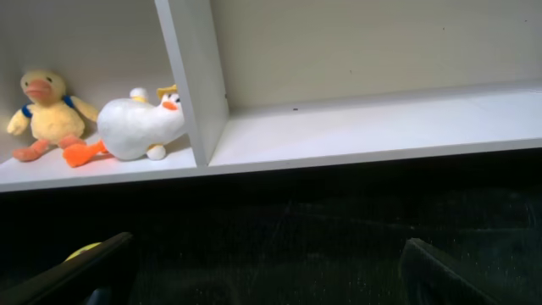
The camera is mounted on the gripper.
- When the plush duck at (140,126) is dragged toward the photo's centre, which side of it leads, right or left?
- right
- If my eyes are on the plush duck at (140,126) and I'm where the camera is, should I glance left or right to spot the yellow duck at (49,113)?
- left
